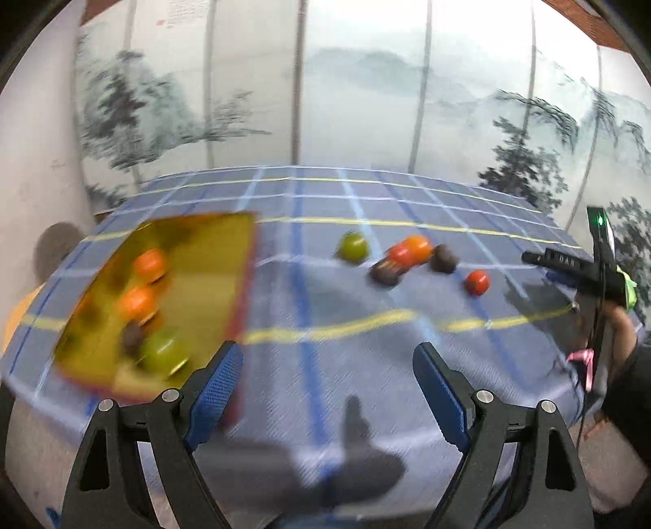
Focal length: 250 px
Where should a robot be, left or right of the orange tomato located at (150, 265), to pull it away from the side edge of the picture it's nearest?
=> Right.
Measuring horizontal pixel position from the image's left edge, is the orange tomato located at (150, 265) farther from that edge than the green fruit located at (353, 247)?
=> No.
